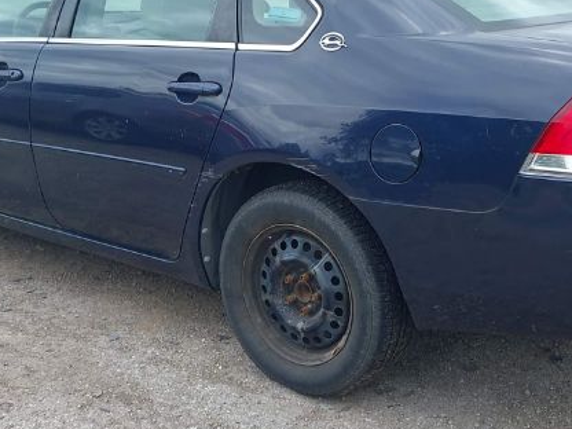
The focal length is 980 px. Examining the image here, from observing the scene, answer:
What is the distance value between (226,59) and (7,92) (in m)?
1.21

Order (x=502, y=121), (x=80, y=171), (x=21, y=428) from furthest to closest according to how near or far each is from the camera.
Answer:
(x=80, y=171) → (x=21, y=428) → (x=502, y=121)

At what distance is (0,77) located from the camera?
164 inches

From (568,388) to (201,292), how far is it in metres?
1.76

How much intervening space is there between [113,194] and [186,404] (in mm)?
886

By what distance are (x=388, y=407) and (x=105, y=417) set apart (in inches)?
37.6

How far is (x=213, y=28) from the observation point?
11.4 ft

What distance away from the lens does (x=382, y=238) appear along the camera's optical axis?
3009 millimetres

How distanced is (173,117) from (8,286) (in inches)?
61.4

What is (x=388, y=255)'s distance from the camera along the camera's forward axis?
3.05 meters

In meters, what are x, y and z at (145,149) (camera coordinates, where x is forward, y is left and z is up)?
(3.59, 0.51, 0.24)

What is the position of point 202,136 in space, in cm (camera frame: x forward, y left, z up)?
(339, 28, 27)

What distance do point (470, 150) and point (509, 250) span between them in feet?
1.01

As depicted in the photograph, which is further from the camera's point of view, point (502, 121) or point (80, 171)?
point (80, 171)

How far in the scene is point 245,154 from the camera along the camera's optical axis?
3.27m

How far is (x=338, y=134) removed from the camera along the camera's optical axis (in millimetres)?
3009

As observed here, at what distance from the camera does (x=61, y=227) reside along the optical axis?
4.16 m

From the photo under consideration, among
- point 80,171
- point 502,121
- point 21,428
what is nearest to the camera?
point 502,121

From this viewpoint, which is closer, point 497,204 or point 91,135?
point 497,204

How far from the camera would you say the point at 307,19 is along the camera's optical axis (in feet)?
10.6

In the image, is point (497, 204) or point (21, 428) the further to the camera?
point (21, 428)

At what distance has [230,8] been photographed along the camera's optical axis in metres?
3.46

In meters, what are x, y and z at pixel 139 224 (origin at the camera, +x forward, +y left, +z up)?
(3.76, 0.55, -0.04)
